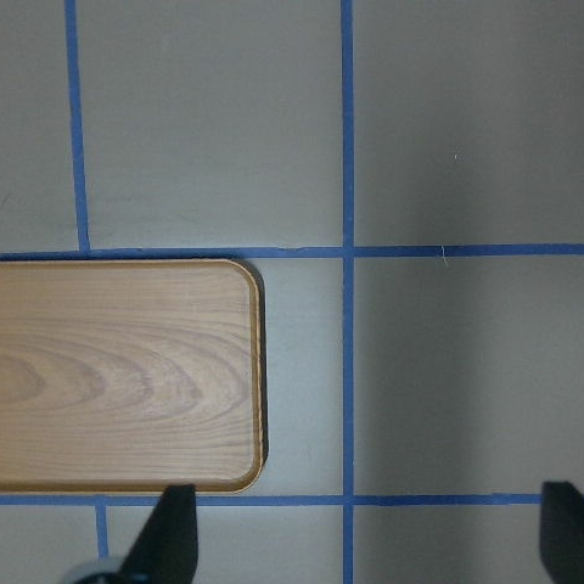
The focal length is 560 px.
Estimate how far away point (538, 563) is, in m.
0.553
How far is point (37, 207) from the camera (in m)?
0.516
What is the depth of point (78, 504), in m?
0.552
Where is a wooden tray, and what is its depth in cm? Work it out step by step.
Location: (89, 376)
Opposite edges: (95, 262), (97, 491)
Span in the image = √((97 - 95)² + (491 - 262)²) = 229 px
True span ≈ 22.3 cm
Distance from the camera = focal length × true span / span in the image = 560 × 22.3 / 229 = 54.5 cm
